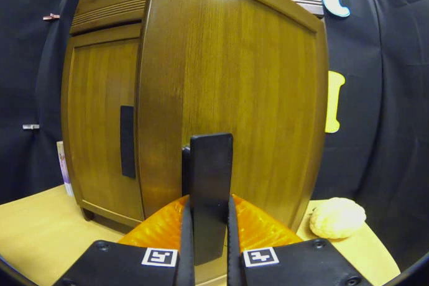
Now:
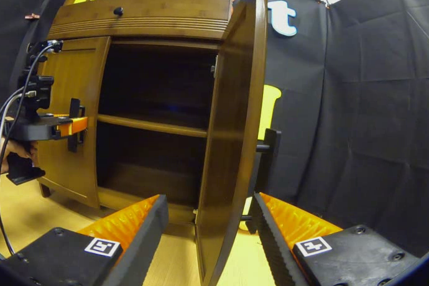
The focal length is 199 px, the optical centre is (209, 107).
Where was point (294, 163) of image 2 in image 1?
[358, 155]
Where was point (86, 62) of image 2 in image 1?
[132, 55]
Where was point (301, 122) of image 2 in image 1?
[365, 110]
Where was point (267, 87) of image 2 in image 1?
[330, 74]
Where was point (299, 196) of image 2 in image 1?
[361, 190]
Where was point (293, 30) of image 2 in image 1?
[346, 11]
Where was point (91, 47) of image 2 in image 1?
[135, 35]
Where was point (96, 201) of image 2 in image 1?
hidden
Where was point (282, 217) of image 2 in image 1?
on the gripper
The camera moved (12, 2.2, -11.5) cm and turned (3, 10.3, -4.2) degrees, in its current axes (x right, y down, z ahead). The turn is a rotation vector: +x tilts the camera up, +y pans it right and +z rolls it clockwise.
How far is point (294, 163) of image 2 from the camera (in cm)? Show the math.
Match in image 1: (358, 155)
Lens distortion: too large to triangulate
Estimated depth ≈ 103.3 cm
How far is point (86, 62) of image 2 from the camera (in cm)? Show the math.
Match in image 1: (132, 55)
Lens distortion: too large to triangulate
Estimated depth ≈ 44.2 cm
